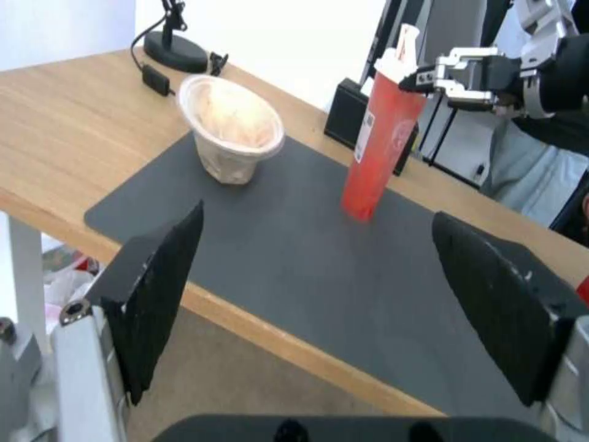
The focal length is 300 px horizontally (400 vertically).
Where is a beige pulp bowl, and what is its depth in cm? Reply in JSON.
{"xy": [234, 132], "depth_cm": 48.5}
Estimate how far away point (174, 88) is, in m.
0.594
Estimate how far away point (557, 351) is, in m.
0.077
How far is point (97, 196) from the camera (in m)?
0.315
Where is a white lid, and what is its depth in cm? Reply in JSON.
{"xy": [388, 63], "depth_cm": 39.3}
